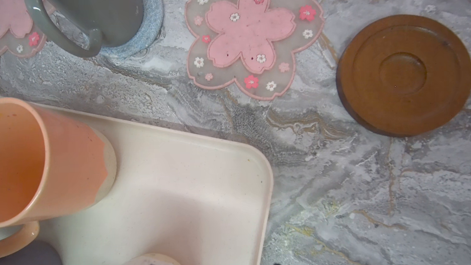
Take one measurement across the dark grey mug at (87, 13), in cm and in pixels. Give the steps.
Real size ~ 11.5 cm
Edges: (29, 13), (142, 13)
Apparent size = 142 - 29 = 113 px
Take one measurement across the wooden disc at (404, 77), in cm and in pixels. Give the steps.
Real size ~ 10.9 cm
Edges: (385, 17), (423, 132)
Apparent size = sqrt((423 - 385)**2 + (132 - 17)**2) = 121 px
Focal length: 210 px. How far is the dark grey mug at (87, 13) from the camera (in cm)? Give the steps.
Depth = focal length * real size / apparent size = 210 * 11.5 / 113 = 21.4 cm
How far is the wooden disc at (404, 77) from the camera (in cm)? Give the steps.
Depth = focal length * real size / apparent size = 210 * 10.9 / 121 = 18.9 cm
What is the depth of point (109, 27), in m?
0.23
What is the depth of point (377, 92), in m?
0.20
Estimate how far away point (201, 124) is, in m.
0.24
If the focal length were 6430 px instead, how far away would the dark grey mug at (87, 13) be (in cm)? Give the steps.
Depth = focal length * real size / apparent size = 6430 * 11.5 / 113 = 654.4 cm
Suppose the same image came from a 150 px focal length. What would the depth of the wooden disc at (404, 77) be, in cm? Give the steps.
Depth = focal length * real size / apparent size = 150 * 10.9 / 121 = 13.5 cm
